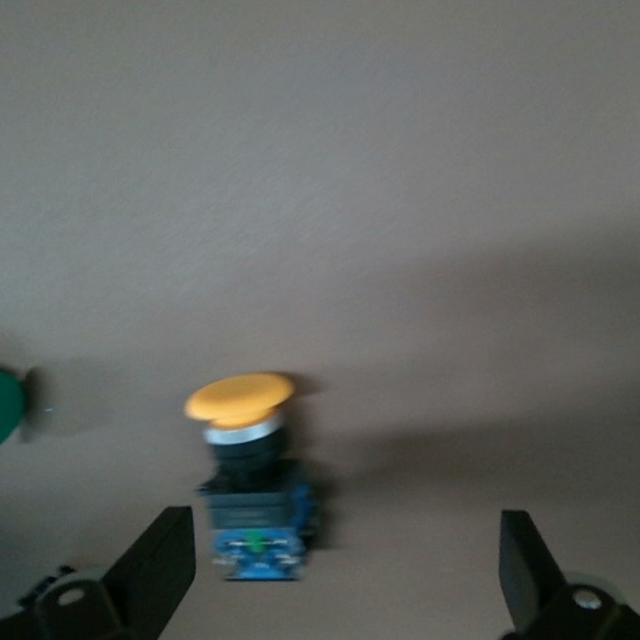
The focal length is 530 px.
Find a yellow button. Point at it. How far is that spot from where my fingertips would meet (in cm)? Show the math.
Where the fingertips would meet: at (351, 523), depth ~ 16.4 cm
Yellow button: at (238, 402), depth ~ 19.4 cm
Ahead = object depth - fingertip depth = 19.4 - 16.4 = 3.0 cm
Right of the fingertips ~ -4.3 cm
Down from the fingertips ~ -3.3 cm
Total distance = sqrt(ahead**2 + right**2 + down**2) = sqrt(3.0**2 + (-4.3)**2 + (-3.3)**2) = 6.2 cm
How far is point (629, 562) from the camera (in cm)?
21.8
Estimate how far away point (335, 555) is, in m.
0.237
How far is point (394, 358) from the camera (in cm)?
21.7
